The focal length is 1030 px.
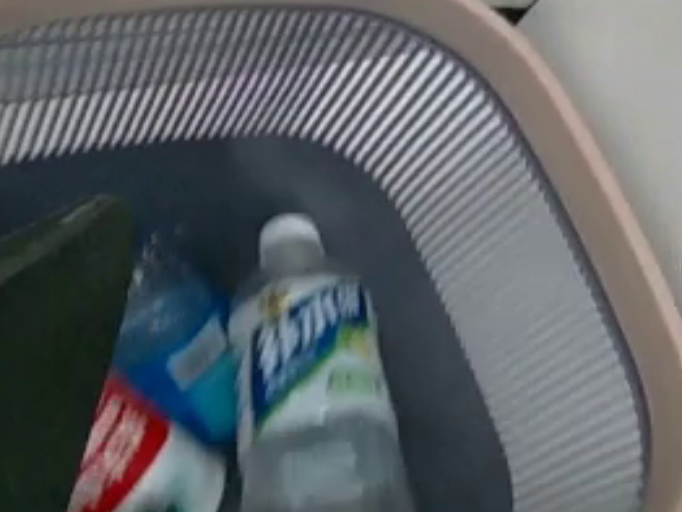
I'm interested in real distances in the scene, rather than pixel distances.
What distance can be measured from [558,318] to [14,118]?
0.211 meters

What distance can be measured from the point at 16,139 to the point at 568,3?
1.917 feet

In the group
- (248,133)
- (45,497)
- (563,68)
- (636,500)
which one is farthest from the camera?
(563,68)

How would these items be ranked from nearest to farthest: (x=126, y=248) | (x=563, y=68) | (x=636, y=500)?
(x=126, y=248) → (x=636, y=500) → (x=563, y=68)

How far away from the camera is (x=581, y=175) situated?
37.1 centimetres

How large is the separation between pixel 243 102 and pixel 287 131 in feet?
0.108

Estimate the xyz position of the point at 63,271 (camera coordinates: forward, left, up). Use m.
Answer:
(0.131, 0.034, -0.001)

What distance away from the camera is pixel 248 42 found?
1.295 ft

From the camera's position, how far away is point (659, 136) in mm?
793

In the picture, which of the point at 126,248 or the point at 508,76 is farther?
the point at 508,76

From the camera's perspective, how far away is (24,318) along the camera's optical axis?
120 mm

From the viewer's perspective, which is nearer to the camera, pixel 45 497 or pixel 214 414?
pixel 45 497

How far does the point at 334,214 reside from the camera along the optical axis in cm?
48.6

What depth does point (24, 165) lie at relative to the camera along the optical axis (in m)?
0.404

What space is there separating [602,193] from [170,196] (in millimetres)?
203

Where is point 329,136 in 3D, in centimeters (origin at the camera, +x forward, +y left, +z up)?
(46.0, 0.5, 5.4)

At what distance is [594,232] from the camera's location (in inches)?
14.48

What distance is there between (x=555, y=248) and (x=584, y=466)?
0.260 feet

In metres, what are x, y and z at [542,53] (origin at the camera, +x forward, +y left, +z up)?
(0.889, -0.180, 0.181)

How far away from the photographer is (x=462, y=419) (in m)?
0.438

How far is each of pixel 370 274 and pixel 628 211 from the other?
0.150m

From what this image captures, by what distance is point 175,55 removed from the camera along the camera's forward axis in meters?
0.384
